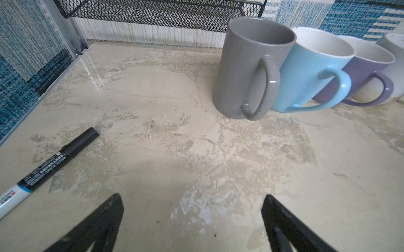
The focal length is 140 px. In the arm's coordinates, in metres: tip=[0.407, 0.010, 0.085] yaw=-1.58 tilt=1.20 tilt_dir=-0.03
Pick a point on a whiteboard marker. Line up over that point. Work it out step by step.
Whiteboard marker: pixel (54, 161)
Where the gripper would land: (189, 222)
Gap right in the picture ≈ -0.152 m
Gap up in the picture ≈ 0.053 m
Picture right, in the arm's axes = (cos(yaw), sin(yaw)) = (cos(-1.58), sin(-1.58)) = (-0.009, -1.000)
Picture up, in the arm's axes = (-sin(yaw), cos(yaw)) = (1.000, -0.009)
Move = gap right * picture right + gap up * picture up = -0.152 * (-0.009, -1.000) + 0.053 * (1.000, -0.009) = (0.054, 0.152) m
Target = tip + move = (0.407, 0.010) + (0.054, 0.152) = (0.461, 0.162) m
Length of the move = sqrt(0.054^2 + 0.152^2) = 0.161 m
Lined up to begin with (within 0.02 m)? 0.161 >= 0.02, so no
